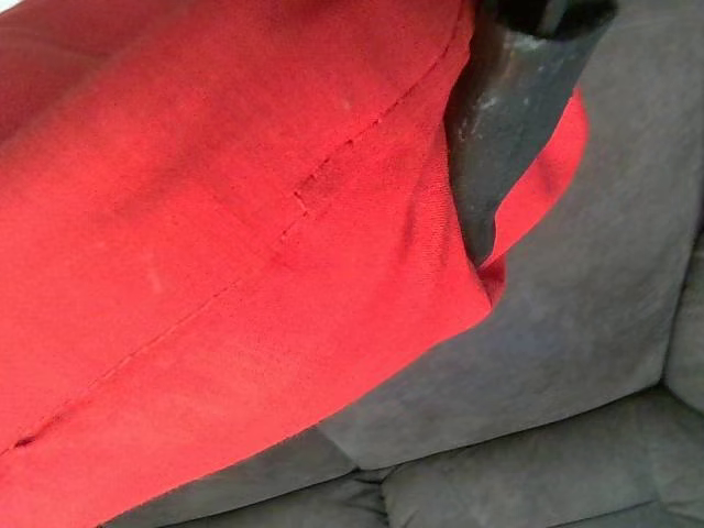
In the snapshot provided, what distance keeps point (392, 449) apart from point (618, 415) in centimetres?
32.1

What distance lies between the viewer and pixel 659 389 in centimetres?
60.2

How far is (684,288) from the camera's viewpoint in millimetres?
475

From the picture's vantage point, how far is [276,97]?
0.175 ft

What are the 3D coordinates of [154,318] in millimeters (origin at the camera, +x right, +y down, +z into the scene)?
(-28, 7, 60)

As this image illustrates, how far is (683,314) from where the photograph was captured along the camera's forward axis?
0.496 meters

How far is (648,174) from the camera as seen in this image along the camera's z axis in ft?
1.238

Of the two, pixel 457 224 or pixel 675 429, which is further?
pixel 675 429

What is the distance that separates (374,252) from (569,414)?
2.165ft

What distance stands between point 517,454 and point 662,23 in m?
0.538

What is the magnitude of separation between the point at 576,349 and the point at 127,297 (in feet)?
1.771

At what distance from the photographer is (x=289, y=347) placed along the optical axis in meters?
0.066

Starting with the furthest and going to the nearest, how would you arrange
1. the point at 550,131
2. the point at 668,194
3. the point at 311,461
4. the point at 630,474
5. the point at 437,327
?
1. the point at 311,461
2. the point at 630,474
3. the point at 668,194
4. the point at 437,327
5. the point at 550,131

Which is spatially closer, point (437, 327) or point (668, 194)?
point (437, 327)

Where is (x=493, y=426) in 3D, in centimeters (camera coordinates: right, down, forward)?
(19.5, 22.1, 60.6)

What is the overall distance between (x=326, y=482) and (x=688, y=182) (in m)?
0.640

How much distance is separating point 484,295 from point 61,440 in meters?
0.077

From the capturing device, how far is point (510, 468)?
2.008ft

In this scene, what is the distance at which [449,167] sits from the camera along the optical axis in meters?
0.063

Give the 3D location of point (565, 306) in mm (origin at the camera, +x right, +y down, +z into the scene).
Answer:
(223, 40, 454)

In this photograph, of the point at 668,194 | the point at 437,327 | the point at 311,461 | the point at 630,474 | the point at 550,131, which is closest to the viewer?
the point at 550,131

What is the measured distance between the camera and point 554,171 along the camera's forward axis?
98 millimetres

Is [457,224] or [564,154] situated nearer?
[457,224]
